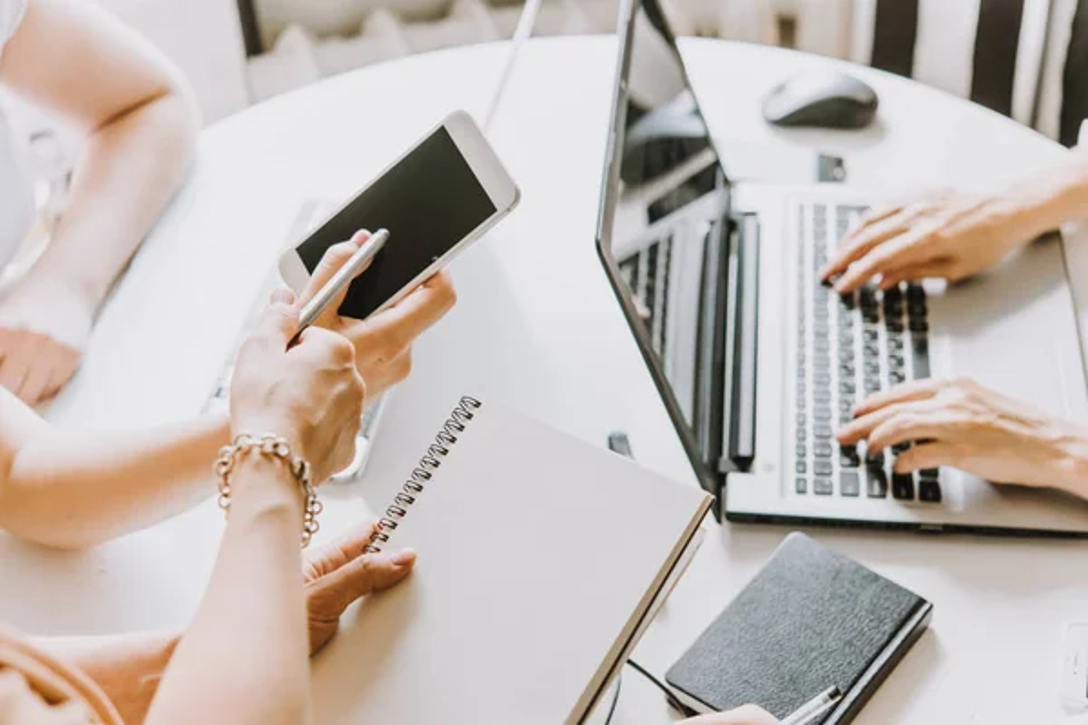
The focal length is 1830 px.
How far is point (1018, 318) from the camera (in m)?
1.134
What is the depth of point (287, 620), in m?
0.822
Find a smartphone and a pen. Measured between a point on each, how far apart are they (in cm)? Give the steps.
Smartphone: pixel (414, 216), depth: about 102.5 cm
Pen: pixel (341, 280), depth: about 96.7 cm
Offset in the image plane: about 5.1 cm
Depth offset = 102.5 - 96.7 = 5.8 cm
Straight-line distance = sqrt(offset in the image plane^2 + depth offset^2) = sqrt(5.1^2 + 5.8^2) = 7.7 cm
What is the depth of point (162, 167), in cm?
127.6
